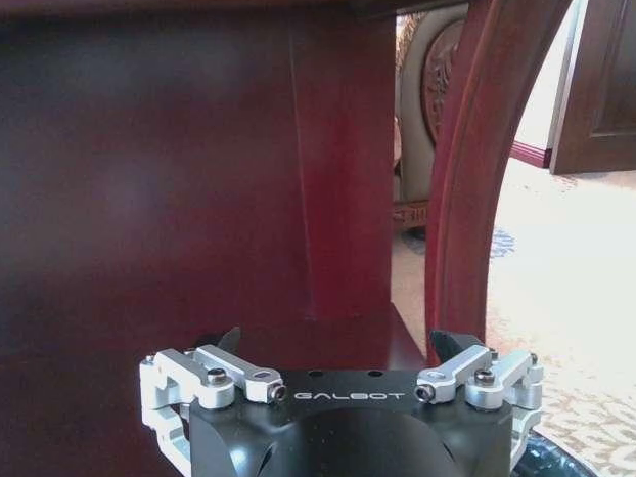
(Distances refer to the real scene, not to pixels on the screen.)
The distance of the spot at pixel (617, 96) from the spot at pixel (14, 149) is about 2110 mm.
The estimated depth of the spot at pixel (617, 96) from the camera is 1698 mm.
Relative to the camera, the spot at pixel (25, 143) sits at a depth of 669 mm.
